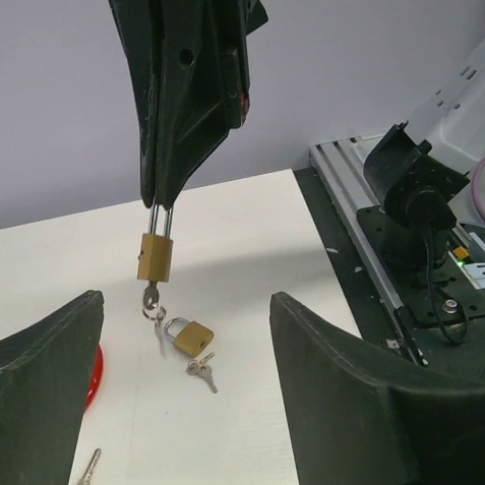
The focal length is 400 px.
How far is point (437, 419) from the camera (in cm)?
5.0
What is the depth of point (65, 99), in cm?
65.2
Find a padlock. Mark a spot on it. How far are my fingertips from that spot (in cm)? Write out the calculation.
Where the fingertips would meet: at (184, 299), depth ~ 14.9 cm
Padlock: at (193, 340), depth ~ 43.2 cm
Ahead = object depth - fingertip depth = 43.2 - 14.9 = 28.3 cm
Right of the fingertips ~ 0.3 cm
Down from the fingertips ~ 8.0 cm
Total distance = sqrt(ahead**2 + right**2 + down**2) = sqrt(28.3**2 + 0.3**2 + 8.0**2) = 29.4 cm
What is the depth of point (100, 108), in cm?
66.3
